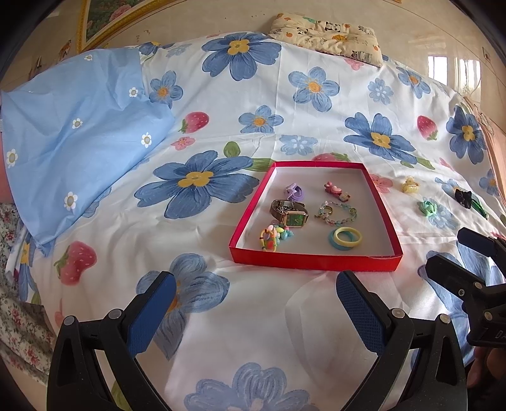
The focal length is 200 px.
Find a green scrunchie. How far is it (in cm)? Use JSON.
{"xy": [424, 206], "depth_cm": 28.4}
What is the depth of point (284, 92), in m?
0.554
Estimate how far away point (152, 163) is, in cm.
50.3
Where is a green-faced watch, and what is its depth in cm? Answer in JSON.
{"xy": [290, 213], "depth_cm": 27.7}
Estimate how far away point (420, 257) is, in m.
0.194
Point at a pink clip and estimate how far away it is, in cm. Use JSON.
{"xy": [331, 189], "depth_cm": 34.8}
